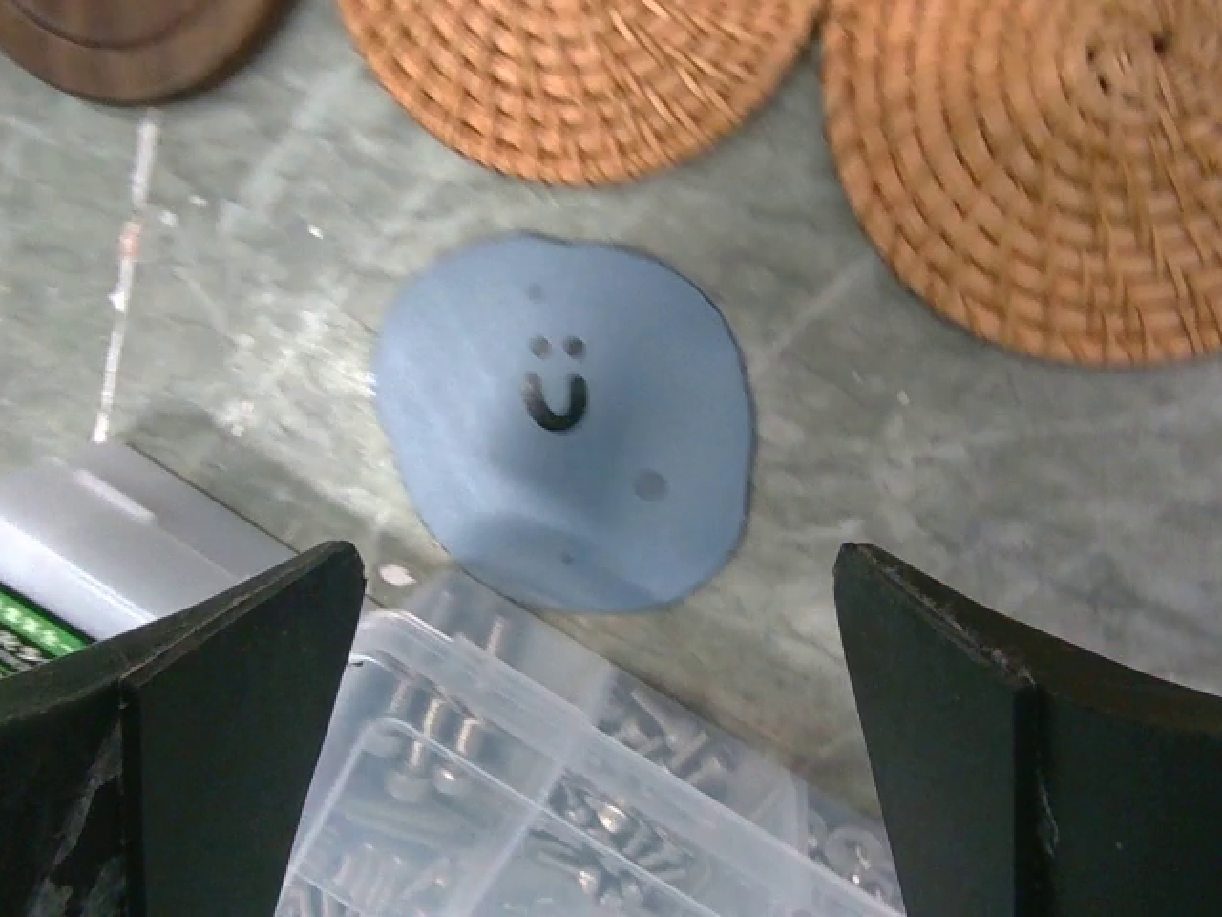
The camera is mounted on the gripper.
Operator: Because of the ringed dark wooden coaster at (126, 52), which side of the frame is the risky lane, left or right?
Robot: left
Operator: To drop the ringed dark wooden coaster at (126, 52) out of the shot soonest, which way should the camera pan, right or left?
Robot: right
